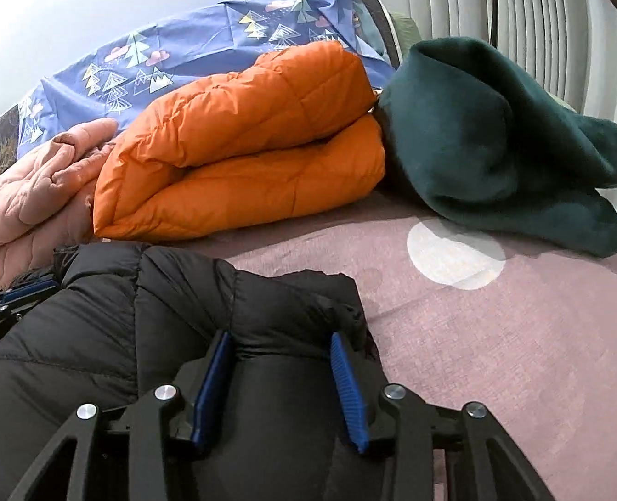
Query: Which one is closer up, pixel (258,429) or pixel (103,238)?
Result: pixel (258,429)
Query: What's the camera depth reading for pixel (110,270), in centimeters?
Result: 12.4 cm
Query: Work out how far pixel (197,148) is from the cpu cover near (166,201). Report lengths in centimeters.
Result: No cpu cover in view, so I can't say.
